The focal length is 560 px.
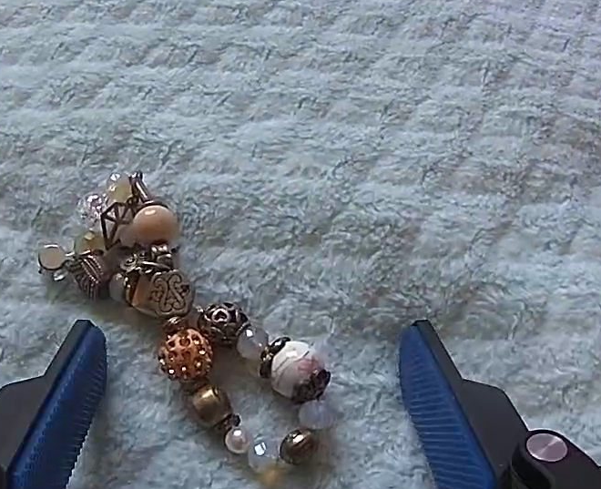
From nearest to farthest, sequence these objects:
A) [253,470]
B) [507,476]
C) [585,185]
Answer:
[507,476] → [253,470] → [585,185]

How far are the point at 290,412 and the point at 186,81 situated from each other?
9.5 centimetres

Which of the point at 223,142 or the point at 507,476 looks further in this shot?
the point at 223,142

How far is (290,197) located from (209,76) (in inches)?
1.84

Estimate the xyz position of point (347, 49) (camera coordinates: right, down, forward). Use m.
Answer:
(0.015, -0.058, 0.159)

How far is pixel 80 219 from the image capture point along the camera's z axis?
0.132 m

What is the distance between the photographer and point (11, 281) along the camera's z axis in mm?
125

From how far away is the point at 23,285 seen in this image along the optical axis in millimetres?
124

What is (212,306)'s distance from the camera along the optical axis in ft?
0.393

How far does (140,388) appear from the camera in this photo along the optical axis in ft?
0.379

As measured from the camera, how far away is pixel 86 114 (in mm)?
146

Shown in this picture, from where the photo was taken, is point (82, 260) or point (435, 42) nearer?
point (82, 260)

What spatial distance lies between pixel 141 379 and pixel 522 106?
126 millimetres

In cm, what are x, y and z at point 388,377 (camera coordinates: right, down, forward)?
(1.9, 2.9, 11.7)

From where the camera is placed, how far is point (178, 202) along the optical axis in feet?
0.440

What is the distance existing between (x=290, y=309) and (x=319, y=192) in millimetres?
30

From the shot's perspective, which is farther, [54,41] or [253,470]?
[54,41]

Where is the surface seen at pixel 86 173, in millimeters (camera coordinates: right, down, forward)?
(-55, -18, 137)

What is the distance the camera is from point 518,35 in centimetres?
16.5

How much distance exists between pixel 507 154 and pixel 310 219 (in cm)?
5.8

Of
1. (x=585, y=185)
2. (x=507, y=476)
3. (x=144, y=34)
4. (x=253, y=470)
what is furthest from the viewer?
(x=144, y=34)

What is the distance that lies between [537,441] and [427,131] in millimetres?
91

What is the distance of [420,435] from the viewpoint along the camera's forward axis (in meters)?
0.106
